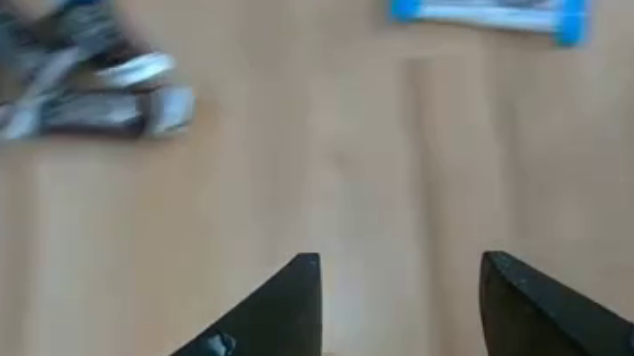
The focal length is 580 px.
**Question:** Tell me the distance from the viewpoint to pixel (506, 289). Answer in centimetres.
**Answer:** 8.8

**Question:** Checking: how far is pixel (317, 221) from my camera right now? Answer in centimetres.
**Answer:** 26.5

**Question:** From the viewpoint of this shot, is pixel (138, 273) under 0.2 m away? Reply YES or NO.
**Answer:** NO

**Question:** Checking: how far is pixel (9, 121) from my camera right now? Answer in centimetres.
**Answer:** 29.0

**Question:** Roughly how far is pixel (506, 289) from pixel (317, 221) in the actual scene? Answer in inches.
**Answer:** 7.1

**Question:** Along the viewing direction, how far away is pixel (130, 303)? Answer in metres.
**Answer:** 0.264

